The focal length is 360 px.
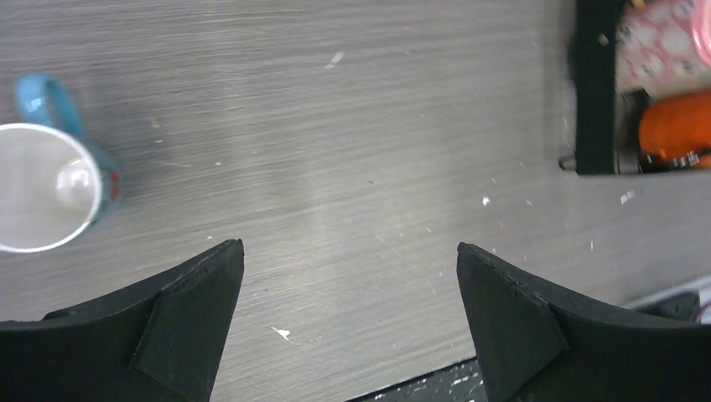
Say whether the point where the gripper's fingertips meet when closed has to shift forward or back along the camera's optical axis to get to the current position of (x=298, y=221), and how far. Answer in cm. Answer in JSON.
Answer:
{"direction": "forward", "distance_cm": 23.0}

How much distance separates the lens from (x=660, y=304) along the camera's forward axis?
0.531m

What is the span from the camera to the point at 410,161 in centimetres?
41.0

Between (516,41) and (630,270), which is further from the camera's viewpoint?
(630,270)

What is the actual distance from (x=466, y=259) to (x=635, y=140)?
488mm

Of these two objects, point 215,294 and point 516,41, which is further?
point 516,41

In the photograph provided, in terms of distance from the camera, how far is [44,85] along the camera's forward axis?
0.243m

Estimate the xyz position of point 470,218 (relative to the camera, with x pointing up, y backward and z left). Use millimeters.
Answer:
(-18, -437, -140)

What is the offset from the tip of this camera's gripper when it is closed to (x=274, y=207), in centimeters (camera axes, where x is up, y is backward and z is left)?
(1.4, -22.2, 8.0)

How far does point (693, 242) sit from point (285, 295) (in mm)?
618

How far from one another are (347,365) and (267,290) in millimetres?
128

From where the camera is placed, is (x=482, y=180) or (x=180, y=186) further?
(x=482, y=180)

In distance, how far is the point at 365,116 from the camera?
15.39 inches

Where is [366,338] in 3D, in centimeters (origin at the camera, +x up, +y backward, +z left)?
(-15.4, -41.1, -1.3)

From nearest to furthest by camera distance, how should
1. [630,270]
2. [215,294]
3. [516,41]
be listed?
1. [215,294]
2. [516,41]
3. [630,270]

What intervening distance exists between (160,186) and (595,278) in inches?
21.94

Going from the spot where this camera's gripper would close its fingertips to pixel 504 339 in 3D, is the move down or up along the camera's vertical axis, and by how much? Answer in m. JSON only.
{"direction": "down", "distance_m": 0.021}

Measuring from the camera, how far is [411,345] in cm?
42.8

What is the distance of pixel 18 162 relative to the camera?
23.0cm

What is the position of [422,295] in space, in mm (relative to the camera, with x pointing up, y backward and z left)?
(-108, -427, -79)

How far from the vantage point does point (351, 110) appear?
38.6 cm

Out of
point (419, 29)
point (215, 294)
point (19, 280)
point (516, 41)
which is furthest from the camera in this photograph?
point (516, 41)

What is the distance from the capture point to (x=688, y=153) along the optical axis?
0.424 meters

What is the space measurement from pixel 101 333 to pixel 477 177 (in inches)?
16.58

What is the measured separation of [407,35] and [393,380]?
1.297 ft

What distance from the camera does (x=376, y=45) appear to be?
0.388 m

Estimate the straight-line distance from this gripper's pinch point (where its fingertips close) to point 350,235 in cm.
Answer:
24.8
